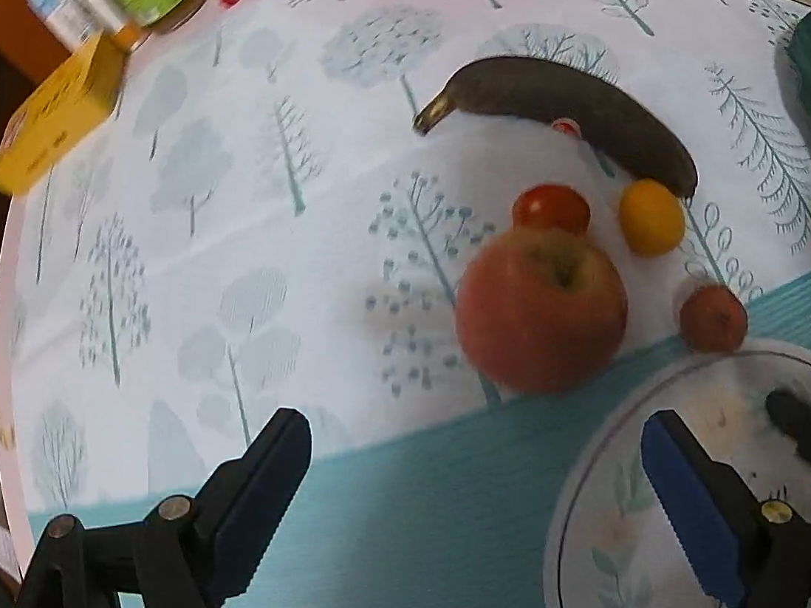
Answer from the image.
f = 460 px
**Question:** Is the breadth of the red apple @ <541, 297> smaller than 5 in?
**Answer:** Yes

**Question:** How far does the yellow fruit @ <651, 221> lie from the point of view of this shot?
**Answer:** The depth is 7.4 in.

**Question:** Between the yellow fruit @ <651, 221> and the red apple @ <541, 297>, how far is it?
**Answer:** About 2.9 in, straight-line.

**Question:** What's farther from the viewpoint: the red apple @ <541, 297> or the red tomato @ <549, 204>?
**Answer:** The red tomato lies farther out.

